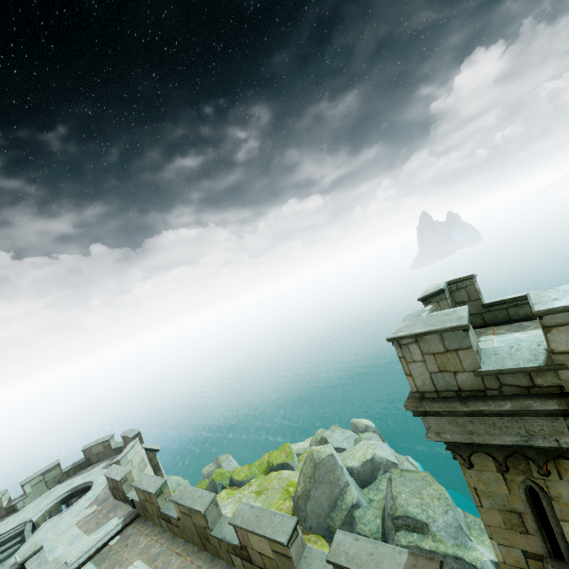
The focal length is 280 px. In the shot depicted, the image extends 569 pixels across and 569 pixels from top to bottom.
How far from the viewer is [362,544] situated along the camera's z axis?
6215 mm

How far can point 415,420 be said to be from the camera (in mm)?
47219

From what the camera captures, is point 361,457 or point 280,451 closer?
point 361,457

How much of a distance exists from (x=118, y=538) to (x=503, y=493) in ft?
51.4

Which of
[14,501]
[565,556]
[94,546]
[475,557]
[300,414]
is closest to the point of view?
[565,556]

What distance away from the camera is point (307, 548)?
752 centimetres

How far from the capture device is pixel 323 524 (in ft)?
68.5

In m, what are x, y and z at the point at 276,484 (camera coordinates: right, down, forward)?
(-0.69, 18.38, 26.08)

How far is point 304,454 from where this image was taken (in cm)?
3073

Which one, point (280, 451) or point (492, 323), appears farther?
point (280, 451)

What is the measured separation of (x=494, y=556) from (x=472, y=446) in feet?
61.3

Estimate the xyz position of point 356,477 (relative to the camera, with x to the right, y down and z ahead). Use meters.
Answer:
(5.79, 15.63, 23.00)

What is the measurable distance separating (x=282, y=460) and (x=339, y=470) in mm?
8516

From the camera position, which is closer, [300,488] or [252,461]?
[300,488]

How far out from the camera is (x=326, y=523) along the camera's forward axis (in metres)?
20.9

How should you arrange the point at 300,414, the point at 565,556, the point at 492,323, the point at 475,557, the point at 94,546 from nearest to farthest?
the point at 565,556
the point at 492,323
the point at 94,546
the point at 475,557
the point at 300,414

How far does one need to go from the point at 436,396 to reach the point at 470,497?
45742mm

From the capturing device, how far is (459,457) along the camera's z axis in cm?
530

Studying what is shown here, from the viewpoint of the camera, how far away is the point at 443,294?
711 cm

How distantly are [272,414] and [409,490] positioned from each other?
182 ft

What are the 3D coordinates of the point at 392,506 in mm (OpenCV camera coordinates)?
(6799, 13961, 17906)

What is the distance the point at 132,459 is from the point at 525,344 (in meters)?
21.2

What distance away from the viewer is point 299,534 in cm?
752
